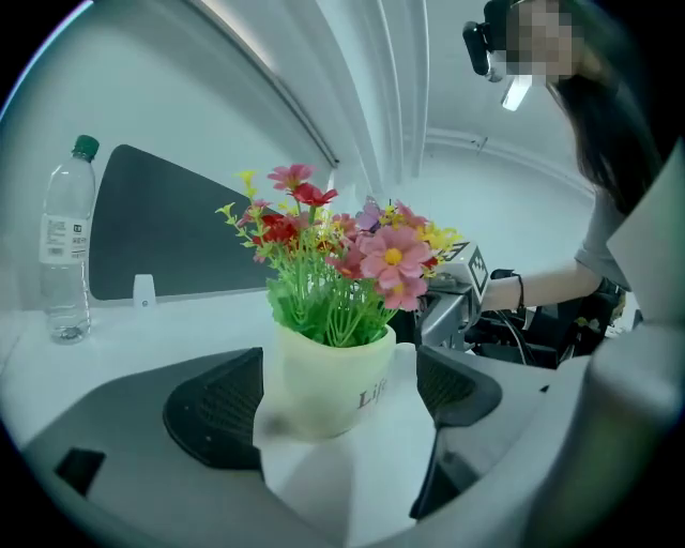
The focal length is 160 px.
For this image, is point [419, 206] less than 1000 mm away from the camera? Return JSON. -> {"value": false}
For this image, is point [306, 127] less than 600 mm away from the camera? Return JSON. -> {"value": false}
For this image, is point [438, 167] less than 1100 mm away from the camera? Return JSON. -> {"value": false}
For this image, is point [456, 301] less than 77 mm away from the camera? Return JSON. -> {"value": false}
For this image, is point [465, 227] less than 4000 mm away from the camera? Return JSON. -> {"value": true}
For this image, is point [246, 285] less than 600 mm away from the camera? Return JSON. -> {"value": true}
